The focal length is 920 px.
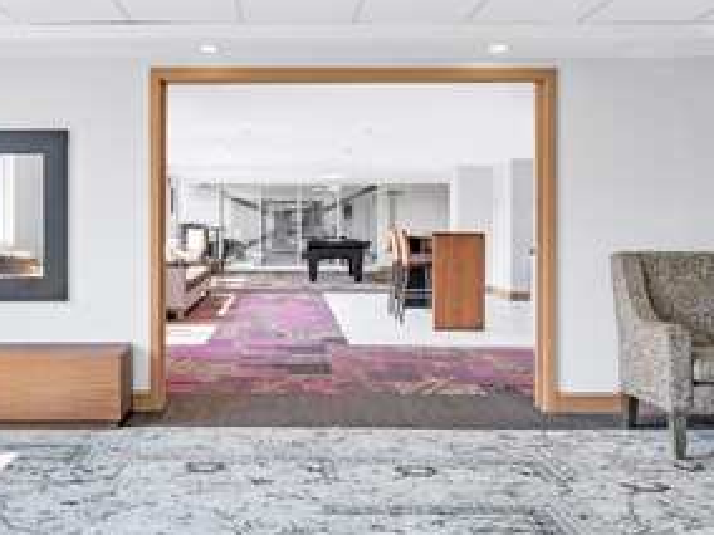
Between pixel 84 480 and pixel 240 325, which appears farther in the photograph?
pixel 240 325

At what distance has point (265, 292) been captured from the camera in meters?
15.6

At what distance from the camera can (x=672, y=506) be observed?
4242 mm

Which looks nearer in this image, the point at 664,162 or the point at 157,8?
the point at 157,8

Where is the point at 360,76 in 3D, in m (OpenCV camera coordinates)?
(0.02, -1.25, 5.97)

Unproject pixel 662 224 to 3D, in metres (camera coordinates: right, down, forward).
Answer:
(1.95, -0.29, 6.14)

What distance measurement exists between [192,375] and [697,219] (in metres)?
3.85

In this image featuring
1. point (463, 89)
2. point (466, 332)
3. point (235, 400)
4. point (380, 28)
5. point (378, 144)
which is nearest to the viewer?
point (380, 28)

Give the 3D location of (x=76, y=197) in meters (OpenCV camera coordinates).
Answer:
(-1.83, -0.46, 5.83)

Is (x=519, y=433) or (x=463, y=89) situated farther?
(x=463, y=89)

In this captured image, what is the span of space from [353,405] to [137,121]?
2.36 metres

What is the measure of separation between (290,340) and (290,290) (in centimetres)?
667

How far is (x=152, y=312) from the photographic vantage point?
5.88 m

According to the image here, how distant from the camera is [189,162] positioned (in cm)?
1545

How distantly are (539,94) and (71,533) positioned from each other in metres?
4.04

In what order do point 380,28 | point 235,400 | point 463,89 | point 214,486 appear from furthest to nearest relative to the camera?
point 463,89
point 235,400
point 380,28
point 214,486

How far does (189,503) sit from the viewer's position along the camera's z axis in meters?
4.05

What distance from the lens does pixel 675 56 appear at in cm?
601

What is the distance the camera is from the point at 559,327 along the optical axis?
6106mm

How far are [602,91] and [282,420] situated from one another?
2.95 meters

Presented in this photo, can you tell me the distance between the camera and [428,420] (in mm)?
5838

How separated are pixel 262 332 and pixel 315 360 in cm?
206

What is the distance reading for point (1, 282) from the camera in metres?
5.82
